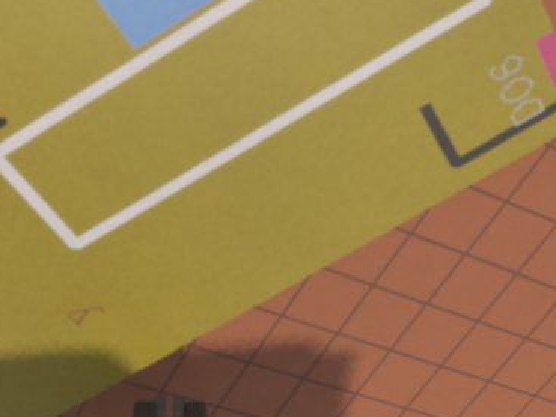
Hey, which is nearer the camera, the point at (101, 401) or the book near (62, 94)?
The book near (62, 94).
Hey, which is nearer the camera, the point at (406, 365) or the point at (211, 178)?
The point at (211, 178).
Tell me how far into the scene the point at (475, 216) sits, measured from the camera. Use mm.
Roughly 134 mm.
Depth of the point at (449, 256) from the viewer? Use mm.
Roughly 137 mm.
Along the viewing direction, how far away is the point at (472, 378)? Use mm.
Roughly 153 mm.
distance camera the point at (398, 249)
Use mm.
Roughly 134 mm.
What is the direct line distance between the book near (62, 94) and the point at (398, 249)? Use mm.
Roughly 57 mm.
